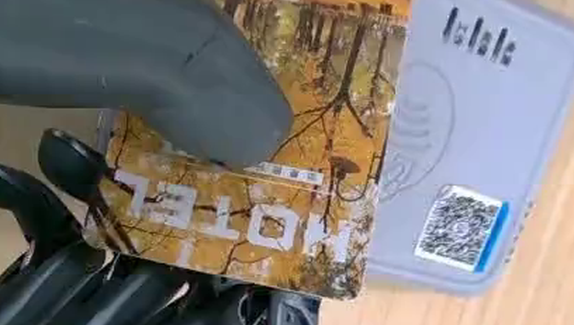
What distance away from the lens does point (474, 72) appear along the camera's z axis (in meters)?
0.17

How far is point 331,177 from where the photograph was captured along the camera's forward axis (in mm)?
128

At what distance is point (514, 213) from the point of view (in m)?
0.18

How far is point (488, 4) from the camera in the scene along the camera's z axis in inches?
6.62

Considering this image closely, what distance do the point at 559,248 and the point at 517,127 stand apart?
73 mm

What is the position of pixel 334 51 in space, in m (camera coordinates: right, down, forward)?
(0.010, -0.023, 0.133)

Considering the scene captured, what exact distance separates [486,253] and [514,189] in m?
0.02

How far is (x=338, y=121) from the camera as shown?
13.0 centimetres

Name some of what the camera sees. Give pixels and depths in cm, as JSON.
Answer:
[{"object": "grey card sensor", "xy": [493, 103], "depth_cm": 17.2}, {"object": "orange hotel card", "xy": [345, 61], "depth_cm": 13.3}]

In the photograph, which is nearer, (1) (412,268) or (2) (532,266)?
(1) (412,268)

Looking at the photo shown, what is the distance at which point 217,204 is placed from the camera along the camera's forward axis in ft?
0.41

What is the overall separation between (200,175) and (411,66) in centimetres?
6.8

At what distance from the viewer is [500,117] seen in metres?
0.17

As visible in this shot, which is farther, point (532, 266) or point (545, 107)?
point (532, 266)

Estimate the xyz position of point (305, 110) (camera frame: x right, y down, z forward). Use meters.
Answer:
(0.004, -0.011, 0.130)

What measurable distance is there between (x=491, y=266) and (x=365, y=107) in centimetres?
8.2

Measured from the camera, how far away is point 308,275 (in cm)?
12.5
